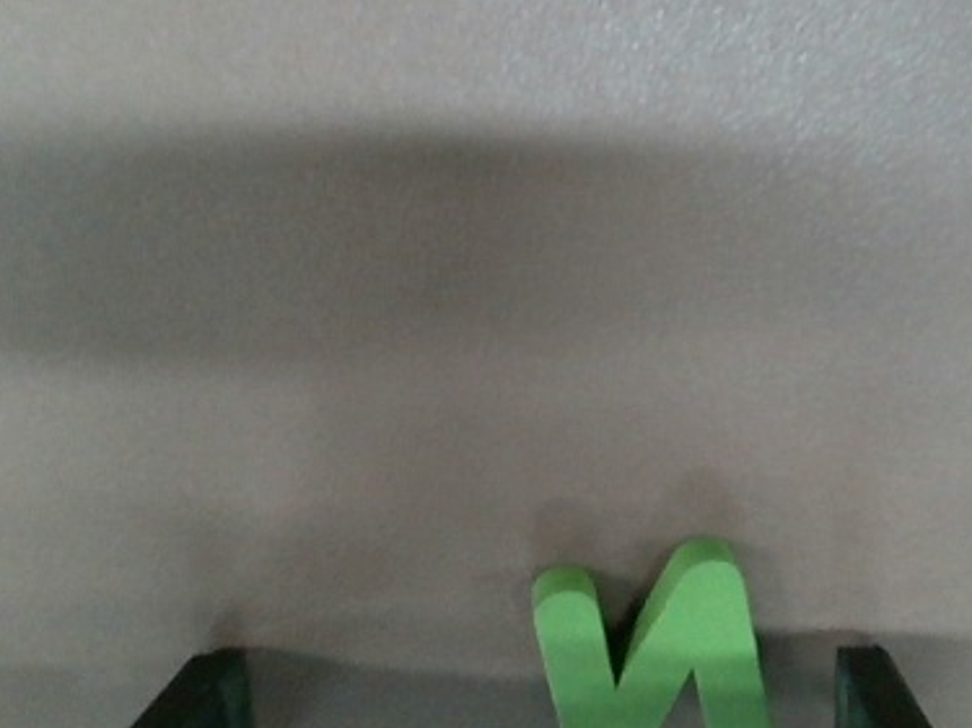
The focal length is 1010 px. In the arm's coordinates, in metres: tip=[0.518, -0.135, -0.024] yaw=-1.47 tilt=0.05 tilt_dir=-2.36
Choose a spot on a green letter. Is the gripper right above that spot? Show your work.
Green letter: pixel (649, 664)
Going straight down, the gripper lands at: (542, 669)
Error right in the picture ≈ 0.016 m
Error up in the picture ≈ 0.015 m
Picture right, in the arm's axes = (cos(yaw), sin(yaw)) = (cos(-1.47), sin(-1.47)) = (0.101, -0.995)
Picture up, in the arm's axes = (-sin(yaw), cos(yaw)) = (0.995, 0.101)
Move = error right × picture right + error up × picture up = 0.016 × (0.101, -0.995) + 0.015 × (0.995, 0.101) = (0.017, -0.014) m
Goal = tip + move = (0.518, -0.135) + (0.017, -0.014) = (0.535, -0.149) m
Distance to move = √(0.017² + (-0.014)²) = 0.022 m
Lined up (within 0.02 m)? 0.022 ≥ 0.02, so no
